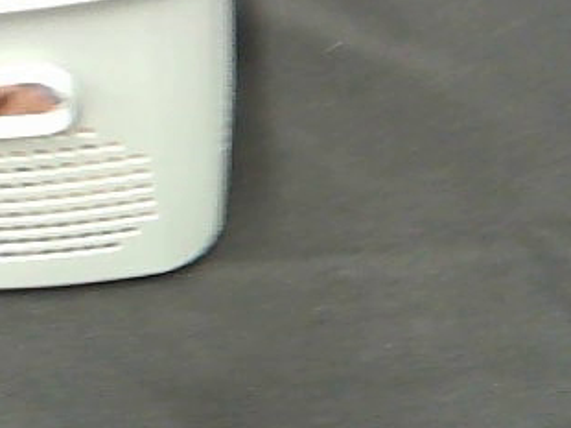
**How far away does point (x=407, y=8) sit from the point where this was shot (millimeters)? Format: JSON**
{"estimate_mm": 637}

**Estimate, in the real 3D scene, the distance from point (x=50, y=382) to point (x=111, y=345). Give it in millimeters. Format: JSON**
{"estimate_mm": 35}

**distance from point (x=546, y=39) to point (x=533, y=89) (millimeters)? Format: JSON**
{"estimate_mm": 50}

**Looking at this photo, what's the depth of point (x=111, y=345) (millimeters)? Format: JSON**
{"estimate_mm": 453}

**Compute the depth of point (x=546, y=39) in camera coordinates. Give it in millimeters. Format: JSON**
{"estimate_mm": 614}

